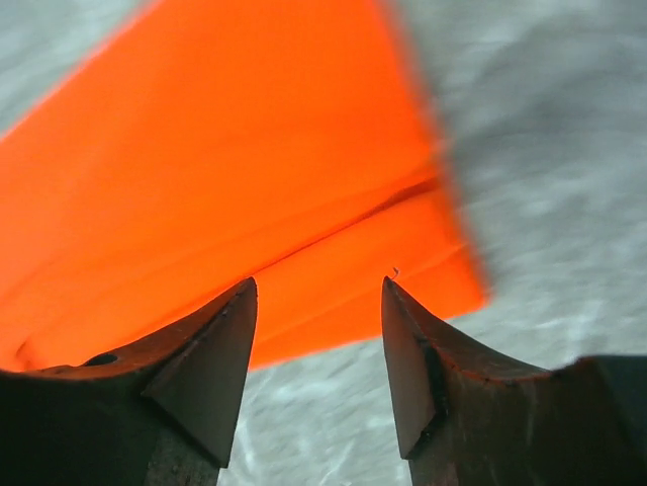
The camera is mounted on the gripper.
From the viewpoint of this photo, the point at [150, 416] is 6.5 cm away.
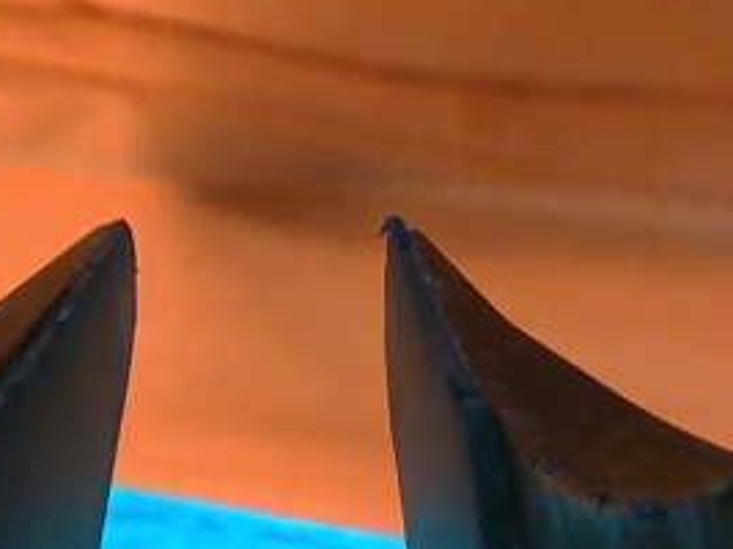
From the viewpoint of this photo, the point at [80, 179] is 16.3 cm away.
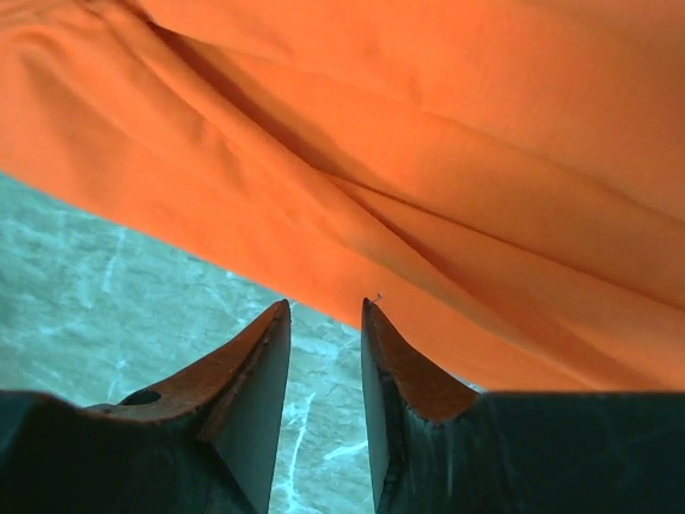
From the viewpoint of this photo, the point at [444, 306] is 17.2 cm away.
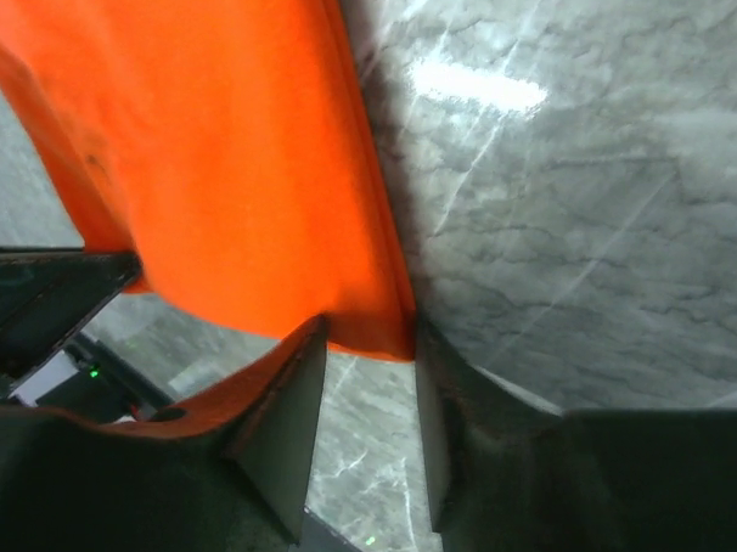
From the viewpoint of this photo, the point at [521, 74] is 9.0 cm away.
